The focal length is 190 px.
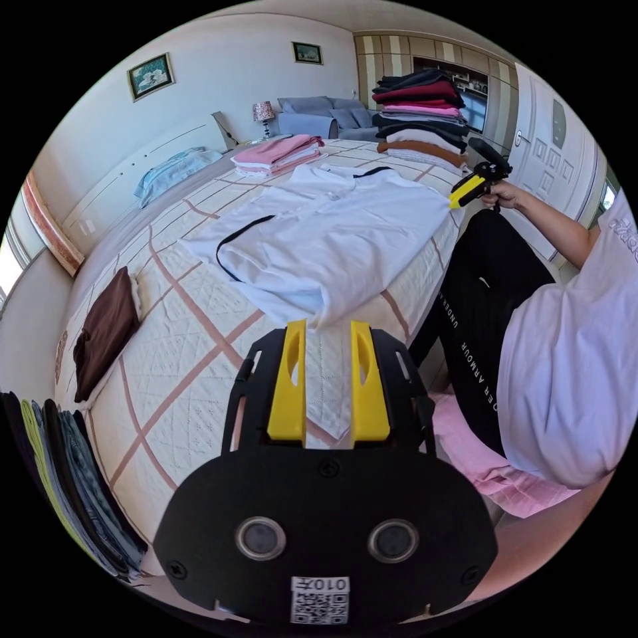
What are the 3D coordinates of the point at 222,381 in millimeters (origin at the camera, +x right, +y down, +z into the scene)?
(-122, 69, 206)

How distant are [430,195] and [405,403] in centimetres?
54.8

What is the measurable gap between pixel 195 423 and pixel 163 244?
21.73 inches

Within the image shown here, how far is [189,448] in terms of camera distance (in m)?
0.168

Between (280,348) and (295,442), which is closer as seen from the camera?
(295,442)

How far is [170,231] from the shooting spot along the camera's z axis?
455mm

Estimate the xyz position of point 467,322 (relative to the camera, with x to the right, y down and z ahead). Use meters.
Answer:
(0.339, -0.006, 0.356)

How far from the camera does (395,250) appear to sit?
292 mm

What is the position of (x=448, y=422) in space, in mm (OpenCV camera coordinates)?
(320, 245, 369)

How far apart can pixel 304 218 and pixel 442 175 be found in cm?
63.7

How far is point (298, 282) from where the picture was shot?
0.252 metres

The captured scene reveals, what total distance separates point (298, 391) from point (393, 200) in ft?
1.549

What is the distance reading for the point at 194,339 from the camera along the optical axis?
0.237 meters

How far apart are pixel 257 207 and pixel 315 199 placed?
152mm

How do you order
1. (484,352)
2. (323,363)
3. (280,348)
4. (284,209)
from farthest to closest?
(284,209)
(484,352)
(323,363)
(280,348)

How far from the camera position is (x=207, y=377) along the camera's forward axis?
0.686 ft

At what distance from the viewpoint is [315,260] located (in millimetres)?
278

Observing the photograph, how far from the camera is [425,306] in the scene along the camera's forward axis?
1.095 ft

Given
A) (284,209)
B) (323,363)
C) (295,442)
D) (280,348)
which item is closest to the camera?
(295,442)

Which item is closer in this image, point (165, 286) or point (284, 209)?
point (165, 286)

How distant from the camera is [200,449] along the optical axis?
169 mm

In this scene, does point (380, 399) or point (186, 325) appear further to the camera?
point (186, 325)

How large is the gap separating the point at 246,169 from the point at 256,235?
53.8cm
